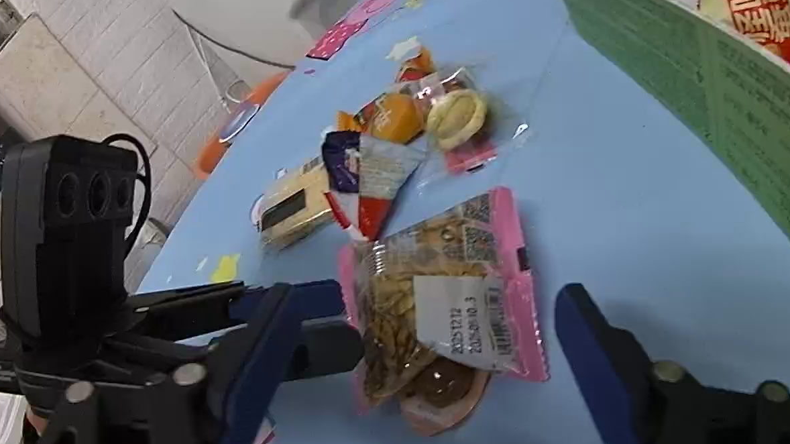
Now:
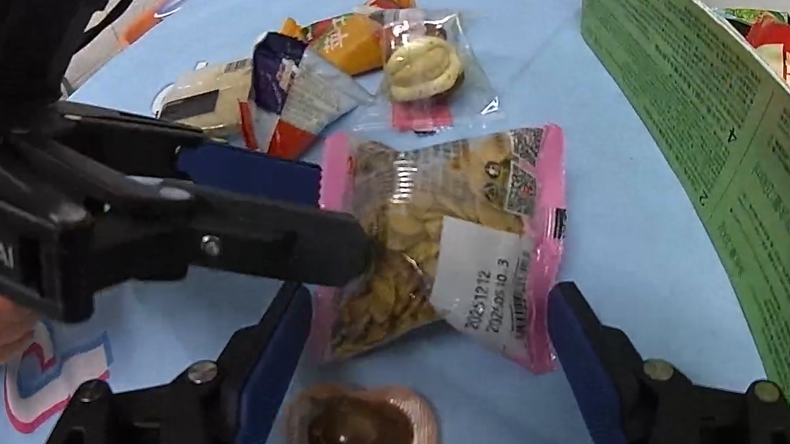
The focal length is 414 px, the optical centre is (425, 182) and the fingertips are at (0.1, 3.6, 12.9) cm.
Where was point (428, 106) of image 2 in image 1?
[472, 146]
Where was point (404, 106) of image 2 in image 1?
[453, 153]
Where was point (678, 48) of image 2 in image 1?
[637, 22]
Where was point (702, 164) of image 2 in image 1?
[695, 108]
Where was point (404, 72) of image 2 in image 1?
[442, 127]
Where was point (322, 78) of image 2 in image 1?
[382, 153]
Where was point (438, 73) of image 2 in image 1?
[469, 118]
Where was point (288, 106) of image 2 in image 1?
[362, 184]
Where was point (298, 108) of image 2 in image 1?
[371, 183]
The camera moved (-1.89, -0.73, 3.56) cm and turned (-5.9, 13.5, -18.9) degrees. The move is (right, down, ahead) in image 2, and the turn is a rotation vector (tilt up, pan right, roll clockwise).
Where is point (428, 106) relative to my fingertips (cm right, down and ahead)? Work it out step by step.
Match in image 1: (472, 146)
Lens distortion: small
Without the rotation = (472, 146) rotated by (5.9, -13.5, 18.9) degrees = (392, 105)
Disparity in x = 392 − 428 = -36 px
Pixels from centre = 392 − 425 = -33 px
Depth = (focal length × move right − pixels from centre × move ahead) ÷ disparity = (414 × (-1.89) − (-33) × 3.56) ÷ (-36) = (-782.46 − (-117.48)) ÷ (-36) = -664.98 ÷ (-36) = 18.5 cm
Right of the camera = (x − centre x) × depth ÷ focal length = (428 − 425) × 18.5 ÷ 414 = 0.1 cm
Down from the camera = (y − centre y) × depth ÷ focal length = (106 − 182) × 18.5 ÷ 414 = -3.4 cm
From the fingertips = (right, down, depth) − fingertips = (0.1, -3.4, 18.5) − (0.1, 3.6, 12.9) = (0.0, -7.0, 5.6) cm
Between the fingers? no
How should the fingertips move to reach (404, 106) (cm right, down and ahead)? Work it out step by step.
Match in image 1: (453, 153)
Lens distortion: small
Without the rotation = (453, 153) rotated by (5.9, -13.5, 18.9) degrees = (371, 105)
Disparity in x = 371 − 404 = -33 px
Pixels from centre = 371 − 425 = -54 px
Depth = (focal length × move right − pixels from centre × move ahead) ÷ disparity = (414 × (-1.89) − (-54) × 3.56) ÷ (-33) = (-782.46 − (-192.24)) ÷ (-33) = -590.22 ÷ (-33) = 17.9 cm
Right of the camera = (x − centre x) × depth ÷ focal length = (404 − 425) × 17.9 ÷ 414 = -0.9 cm
Down from the camera = (y − centre y) × depth ÷ focal length = (106 − 182) × 17.9 ÷ 414 = -3.3 cm
From the fingertips = (right, down, depth) − fingertips = (-0.9, -3.3, 17.9) − (0.1, 3.6, 12.9) = (-1.0, -6.9, 5.0) cm
Between the fingers? no
